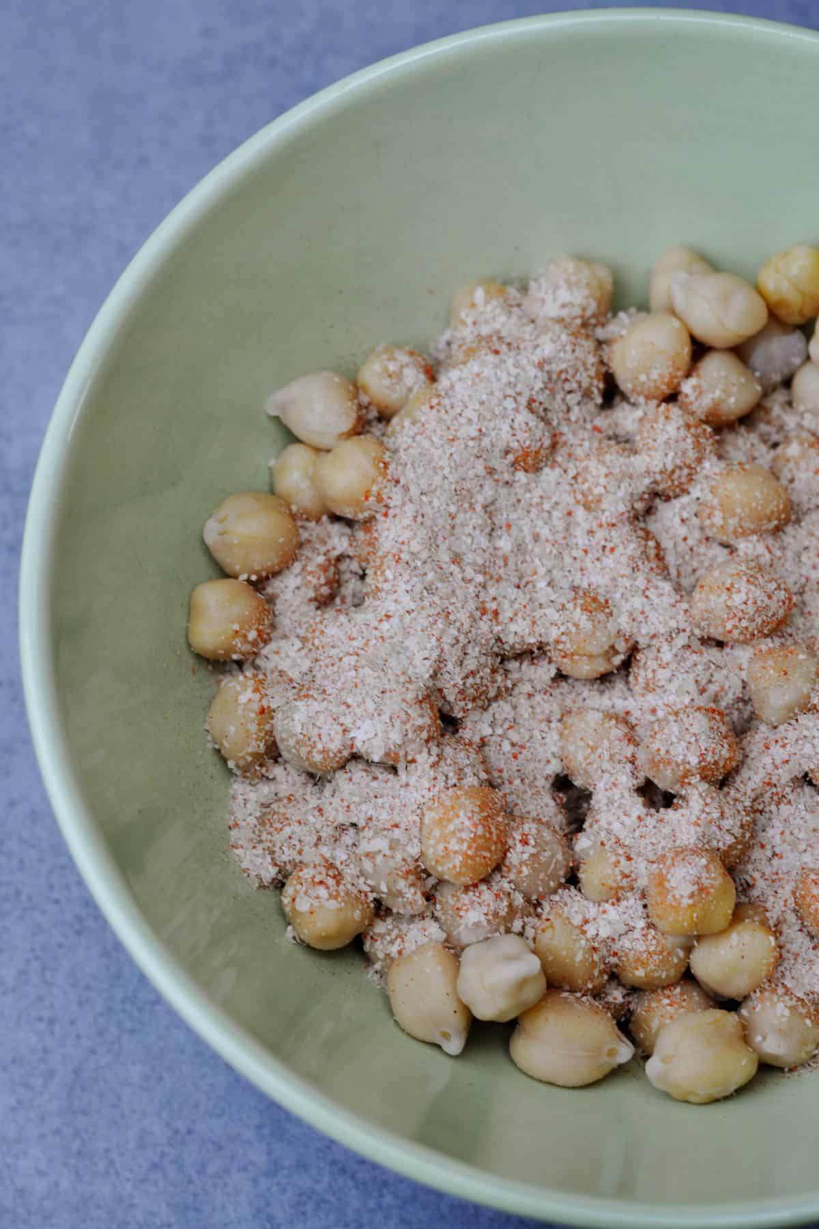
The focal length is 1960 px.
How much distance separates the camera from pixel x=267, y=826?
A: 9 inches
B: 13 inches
A

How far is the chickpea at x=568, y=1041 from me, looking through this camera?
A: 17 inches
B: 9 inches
B

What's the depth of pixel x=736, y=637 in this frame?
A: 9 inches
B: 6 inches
A

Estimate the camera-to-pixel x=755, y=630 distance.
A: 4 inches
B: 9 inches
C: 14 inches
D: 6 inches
B

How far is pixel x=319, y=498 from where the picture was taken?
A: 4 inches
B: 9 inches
B

